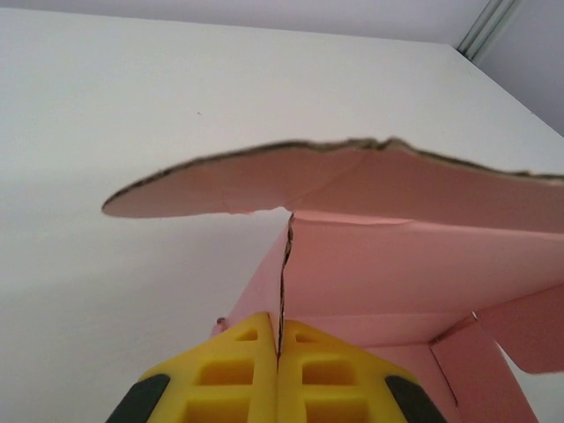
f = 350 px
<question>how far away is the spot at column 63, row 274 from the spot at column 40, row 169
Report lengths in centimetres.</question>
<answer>~8cm.</answer>
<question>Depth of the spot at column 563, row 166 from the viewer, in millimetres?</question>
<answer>~442mm.</answer>
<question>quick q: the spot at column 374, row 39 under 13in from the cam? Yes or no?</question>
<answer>No.</answer>
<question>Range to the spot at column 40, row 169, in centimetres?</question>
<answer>~22cm.</answer>
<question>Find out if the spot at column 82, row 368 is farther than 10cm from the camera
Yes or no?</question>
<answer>Yes.</answer>
